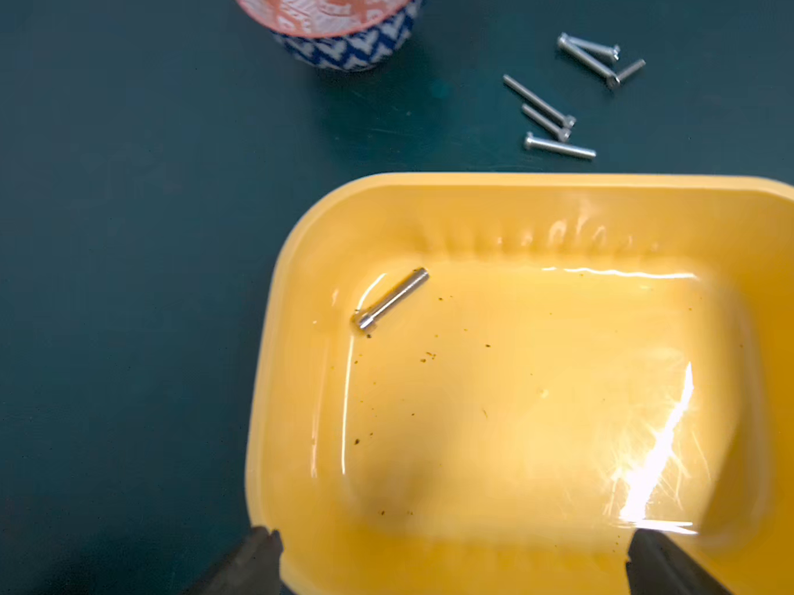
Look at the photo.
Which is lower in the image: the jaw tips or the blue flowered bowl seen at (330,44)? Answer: the jaw tips
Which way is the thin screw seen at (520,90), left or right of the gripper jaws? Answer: right
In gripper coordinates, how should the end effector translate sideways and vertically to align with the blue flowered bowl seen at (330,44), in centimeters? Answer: left: 6.6 centimetres and up: 12.2 centimetres
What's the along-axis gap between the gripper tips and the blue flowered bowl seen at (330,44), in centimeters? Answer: 18.7 centimetres
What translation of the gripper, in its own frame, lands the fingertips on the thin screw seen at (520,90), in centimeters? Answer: right: 4.2 centimetres, up: 10.5 centimetres and forward: 22.6 centimetres
